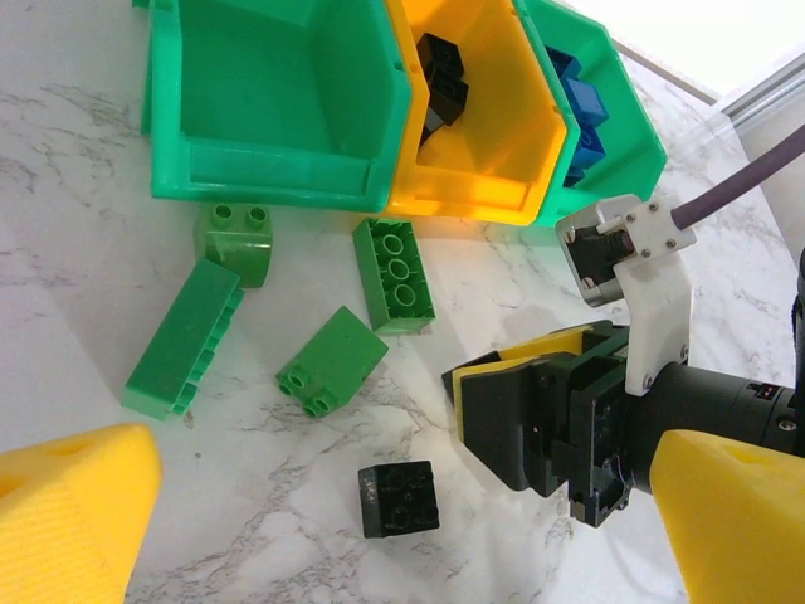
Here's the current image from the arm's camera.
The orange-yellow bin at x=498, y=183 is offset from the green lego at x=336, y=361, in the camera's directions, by 9 centimetres to the right, 10 centimetres up and 9 centimetres forward.
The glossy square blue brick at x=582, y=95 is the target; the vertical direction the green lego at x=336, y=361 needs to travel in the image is up.
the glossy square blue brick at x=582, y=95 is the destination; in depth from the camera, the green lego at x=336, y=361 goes farther
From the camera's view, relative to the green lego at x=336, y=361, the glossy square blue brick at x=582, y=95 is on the right.
